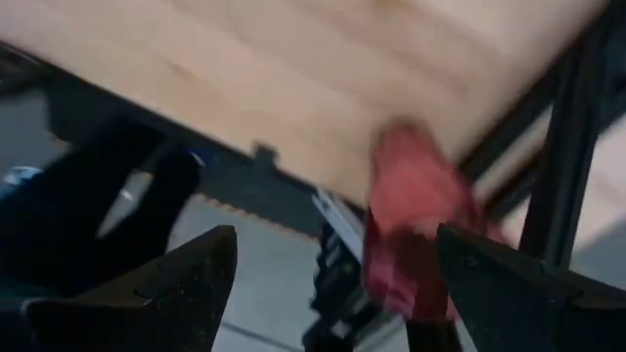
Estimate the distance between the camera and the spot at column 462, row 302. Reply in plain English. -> Estimated at 3.6 inches.
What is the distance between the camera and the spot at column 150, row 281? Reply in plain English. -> The depth is 2.5 inches.
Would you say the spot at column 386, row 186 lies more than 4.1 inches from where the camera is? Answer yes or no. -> Yes
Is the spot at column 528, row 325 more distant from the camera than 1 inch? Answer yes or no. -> Yes
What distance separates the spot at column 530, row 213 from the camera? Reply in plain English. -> Around 7.6 inches.
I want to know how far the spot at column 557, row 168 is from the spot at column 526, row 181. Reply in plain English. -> That's roughly 4.5 inches.
